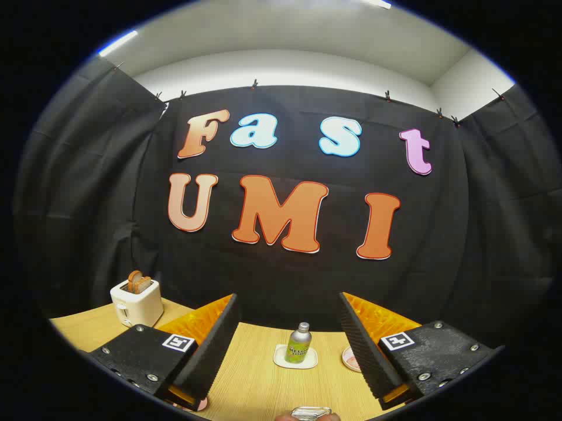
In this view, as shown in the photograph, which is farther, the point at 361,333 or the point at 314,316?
the point at 314,316

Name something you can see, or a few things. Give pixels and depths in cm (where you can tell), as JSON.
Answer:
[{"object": "white coaster", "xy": [280, 358], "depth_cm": 42.3}, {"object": "table", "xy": [256, 380]}]

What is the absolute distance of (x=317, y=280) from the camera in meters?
0.723

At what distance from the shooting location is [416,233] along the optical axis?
67.0 cm

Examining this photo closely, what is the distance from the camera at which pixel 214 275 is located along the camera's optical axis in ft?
2.615

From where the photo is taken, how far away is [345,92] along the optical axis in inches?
30.61

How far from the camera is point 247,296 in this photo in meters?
0.765

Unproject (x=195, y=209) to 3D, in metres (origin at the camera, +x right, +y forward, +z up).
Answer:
(-0.396, 0.832, 0.008)

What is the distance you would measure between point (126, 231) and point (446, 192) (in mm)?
1679

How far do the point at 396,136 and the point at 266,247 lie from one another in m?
0.831

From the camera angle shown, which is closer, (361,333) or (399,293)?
(361,333)

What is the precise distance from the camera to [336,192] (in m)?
0.737

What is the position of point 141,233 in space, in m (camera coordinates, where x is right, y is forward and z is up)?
(-0.786, 0.862, -0.133)

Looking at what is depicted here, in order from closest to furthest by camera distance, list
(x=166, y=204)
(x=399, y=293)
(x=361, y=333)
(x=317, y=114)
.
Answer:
1. (x=361, y=333)
2. (x=399, y=293)
3. (x=317, y=114)
4. (x=166, y=204)

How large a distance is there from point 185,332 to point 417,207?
0.885 m

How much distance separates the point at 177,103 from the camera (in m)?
0.925

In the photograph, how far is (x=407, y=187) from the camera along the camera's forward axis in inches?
27.32

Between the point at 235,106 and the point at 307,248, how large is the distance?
883mm
